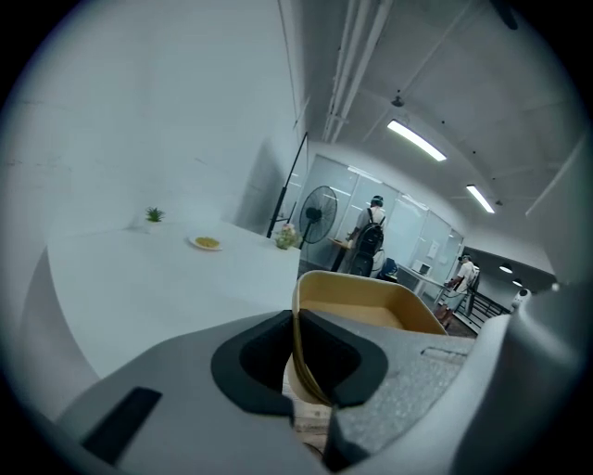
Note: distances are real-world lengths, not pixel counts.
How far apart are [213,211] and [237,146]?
1.522 feet

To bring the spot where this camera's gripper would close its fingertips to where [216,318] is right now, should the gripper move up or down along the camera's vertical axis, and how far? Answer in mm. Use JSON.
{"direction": "down", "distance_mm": 93}

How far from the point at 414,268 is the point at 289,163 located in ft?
12.636

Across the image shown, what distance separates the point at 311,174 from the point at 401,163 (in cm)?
244.2

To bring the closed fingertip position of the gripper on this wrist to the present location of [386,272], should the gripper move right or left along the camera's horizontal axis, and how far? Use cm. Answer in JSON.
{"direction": "right", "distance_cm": 198.8}

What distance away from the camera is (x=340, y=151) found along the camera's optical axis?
9.818ft

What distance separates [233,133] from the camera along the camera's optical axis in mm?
683

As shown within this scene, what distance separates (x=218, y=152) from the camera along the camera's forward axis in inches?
25.37

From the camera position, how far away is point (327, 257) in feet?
11.314

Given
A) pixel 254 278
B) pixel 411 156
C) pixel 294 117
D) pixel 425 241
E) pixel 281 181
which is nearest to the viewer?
pixel 254 278

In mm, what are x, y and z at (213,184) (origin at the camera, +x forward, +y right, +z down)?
(728, -495, -333)

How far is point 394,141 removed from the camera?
275.1cm

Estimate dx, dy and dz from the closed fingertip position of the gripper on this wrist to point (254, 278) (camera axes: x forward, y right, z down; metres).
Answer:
(0.300, -0.138, 0.065)

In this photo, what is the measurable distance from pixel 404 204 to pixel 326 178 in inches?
85.72

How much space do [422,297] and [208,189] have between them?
5.958 meters

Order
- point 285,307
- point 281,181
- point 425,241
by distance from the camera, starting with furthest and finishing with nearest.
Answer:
point 425,241 → point 281,181 → point 285,307

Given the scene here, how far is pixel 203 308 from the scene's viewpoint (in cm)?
22.8

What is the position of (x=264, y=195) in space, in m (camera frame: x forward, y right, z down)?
(1.696, -0.409, -0.567)

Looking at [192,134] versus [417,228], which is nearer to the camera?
[192,134]

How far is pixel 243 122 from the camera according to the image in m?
0.708

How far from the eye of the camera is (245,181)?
108.6 centimetres

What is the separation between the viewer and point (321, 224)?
2020 millimetres

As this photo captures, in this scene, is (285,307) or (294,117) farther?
(294,117)

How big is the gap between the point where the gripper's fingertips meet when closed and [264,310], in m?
0.230

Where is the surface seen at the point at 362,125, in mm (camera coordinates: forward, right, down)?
(2784, 1668, -2912)

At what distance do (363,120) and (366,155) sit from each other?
2.881 ft

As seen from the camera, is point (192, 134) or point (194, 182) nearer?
point (192, 134)
